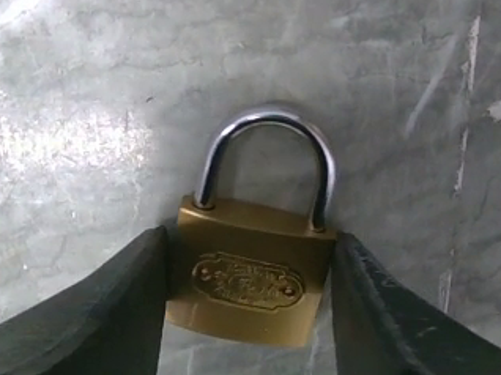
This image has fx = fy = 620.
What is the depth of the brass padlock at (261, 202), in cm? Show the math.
Real span ≈ 5.7 cm
Edge pixels: (234, 340), (280, 108)
Span in pixels = √((280 - 234)² + (340 - 108)²) = 237 px
Depth = focal length · real span / span in pixels = 620 · 5.7 / 237 = 14.9 cm
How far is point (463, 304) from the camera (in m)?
0.158
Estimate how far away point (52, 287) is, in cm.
15.8
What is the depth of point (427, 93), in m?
0.138
